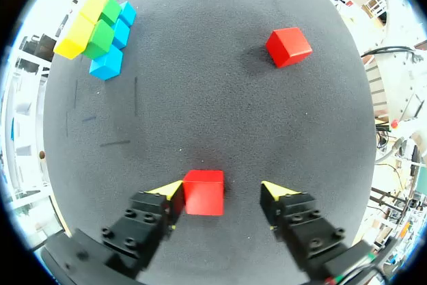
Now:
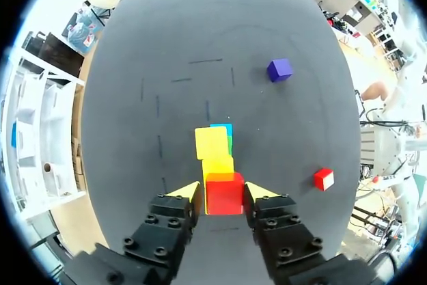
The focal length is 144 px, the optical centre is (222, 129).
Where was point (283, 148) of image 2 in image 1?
[196, 12]
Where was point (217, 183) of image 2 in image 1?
moved
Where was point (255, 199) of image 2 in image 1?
on the gripper
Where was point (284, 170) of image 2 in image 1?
[199, 34]
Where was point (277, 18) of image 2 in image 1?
out of view
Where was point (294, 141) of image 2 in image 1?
[216, 5]
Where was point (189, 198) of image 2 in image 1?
on the gripper
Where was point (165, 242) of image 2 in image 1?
on the gripper
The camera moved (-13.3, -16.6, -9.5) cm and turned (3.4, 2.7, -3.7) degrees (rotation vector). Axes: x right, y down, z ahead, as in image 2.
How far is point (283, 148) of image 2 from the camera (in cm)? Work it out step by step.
In image 1: (196, 12)
Lens distortion: too large to triangulate
Depth ~ 23.0 cm
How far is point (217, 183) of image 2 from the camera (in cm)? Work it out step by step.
In image 1: it moved, so can't triangulate
Depth ~ 10.2 cm
